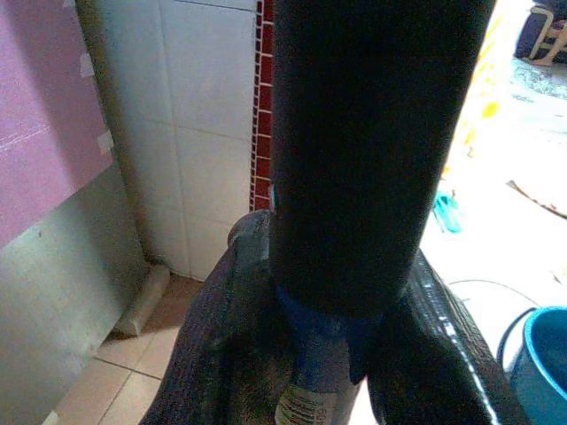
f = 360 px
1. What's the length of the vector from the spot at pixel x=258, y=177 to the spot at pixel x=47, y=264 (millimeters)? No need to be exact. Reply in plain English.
Close to 409 millimetres.
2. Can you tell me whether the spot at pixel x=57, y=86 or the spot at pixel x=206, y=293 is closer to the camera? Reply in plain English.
The spot at pixel x=206, y=293 is the nearer one.
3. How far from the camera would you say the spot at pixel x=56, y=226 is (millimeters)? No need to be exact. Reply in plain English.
Somewhere near 601 millimetres.
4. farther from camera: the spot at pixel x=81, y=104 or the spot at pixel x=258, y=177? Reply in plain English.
The spot at pixel x=258, y=177, by depth.
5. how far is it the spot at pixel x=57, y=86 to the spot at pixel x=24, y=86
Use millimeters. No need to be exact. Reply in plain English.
~54 millimetres
